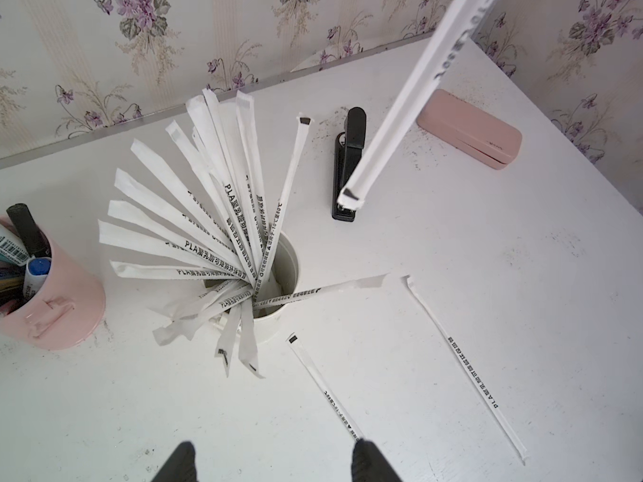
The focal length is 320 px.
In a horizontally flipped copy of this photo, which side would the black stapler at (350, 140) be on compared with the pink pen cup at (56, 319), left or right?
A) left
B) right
A
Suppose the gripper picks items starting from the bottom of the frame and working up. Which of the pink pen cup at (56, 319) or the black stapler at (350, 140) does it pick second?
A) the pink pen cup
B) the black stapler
B
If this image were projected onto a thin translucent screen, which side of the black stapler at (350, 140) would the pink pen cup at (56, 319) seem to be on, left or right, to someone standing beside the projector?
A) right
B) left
B
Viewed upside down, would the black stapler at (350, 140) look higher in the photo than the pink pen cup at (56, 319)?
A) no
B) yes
A
